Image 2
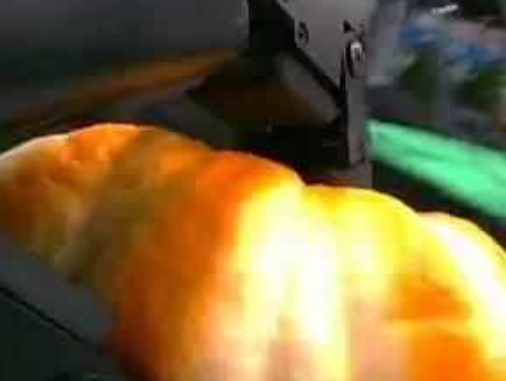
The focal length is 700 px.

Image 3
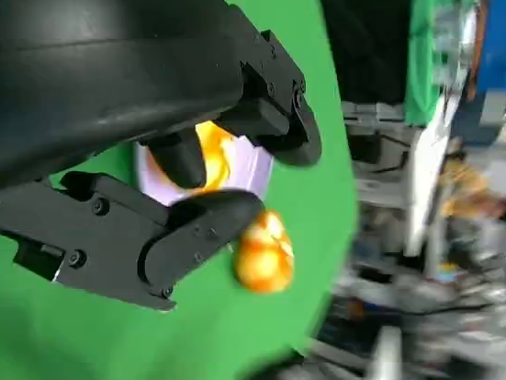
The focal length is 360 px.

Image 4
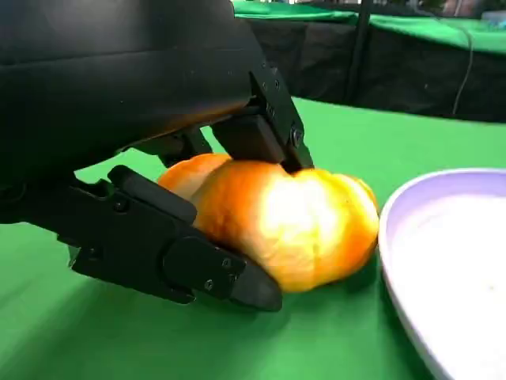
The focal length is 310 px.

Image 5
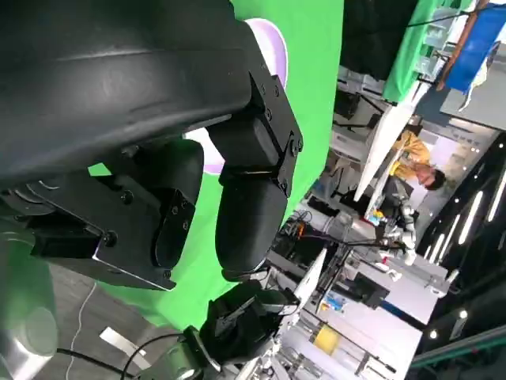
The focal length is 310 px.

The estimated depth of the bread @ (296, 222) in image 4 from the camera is 11.0 centimetres.
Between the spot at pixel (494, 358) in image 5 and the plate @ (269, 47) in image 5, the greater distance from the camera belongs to the spot at pixel (494, 358) in image 5.
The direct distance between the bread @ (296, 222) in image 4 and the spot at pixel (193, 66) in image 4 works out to 6.2 centimetres.
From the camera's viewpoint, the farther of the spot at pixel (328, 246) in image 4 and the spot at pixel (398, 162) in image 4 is the spot at pixel (398, 162) in image 4.
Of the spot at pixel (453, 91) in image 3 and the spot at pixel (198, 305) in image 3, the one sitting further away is the spot at pixel (453, 91) in image 3.
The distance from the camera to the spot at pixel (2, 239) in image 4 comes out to 15.9 centimetres.
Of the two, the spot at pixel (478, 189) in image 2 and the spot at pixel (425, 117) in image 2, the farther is the spot at pixel (425, 117) in image 2.
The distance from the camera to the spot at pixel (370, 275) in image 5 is 284.6 centimetres.
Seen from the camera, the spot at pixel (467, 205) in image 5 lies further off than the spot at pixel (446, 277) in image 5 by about 118.6 centimetres.
